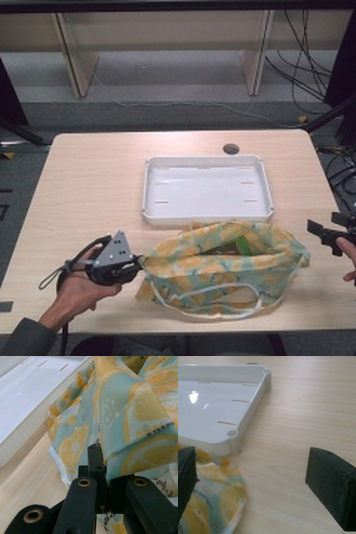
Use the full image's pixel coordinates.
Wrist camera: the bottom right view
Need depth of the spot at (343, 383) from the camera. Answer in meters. 0.346 meters
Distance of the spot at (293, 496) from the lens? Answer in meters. 0.210 meters
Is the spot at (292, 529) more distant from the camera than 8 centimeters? yes
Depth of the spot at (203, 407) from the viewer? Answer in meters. 0.325 meters
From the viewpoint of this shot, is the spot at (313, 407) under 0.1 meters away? no
